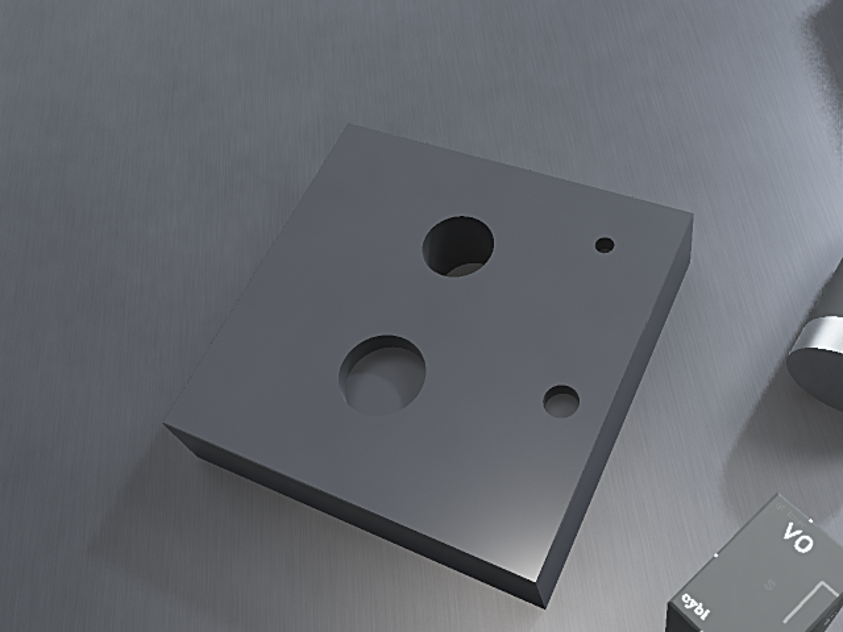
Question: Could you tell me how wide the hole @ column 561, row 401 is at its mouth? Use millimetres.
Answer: 14 mm

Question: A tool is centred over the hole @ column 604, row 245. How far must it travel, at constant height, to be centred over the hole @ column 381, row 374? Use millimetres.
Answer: 107 mm

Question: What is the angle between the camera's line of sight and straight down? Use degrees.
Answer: 32°

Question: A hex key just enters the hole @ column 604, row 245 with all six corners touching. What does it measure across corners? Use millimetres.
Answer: 8 mm

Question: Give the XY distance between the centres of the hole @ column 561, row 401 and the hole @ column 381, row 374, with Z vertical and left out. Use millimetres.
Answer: 73 mm

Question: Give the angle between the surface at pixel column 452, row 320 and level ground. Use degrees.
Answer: 0°

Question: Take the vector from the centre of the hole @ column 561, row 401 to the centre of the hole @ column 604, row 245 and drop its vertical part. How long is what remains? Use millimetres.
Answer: 73 mm

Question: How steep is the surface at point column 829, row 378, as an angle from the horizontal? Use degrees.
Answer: 90°

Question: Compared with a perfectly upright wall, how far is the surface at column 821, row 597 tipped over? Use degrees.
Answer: 90°

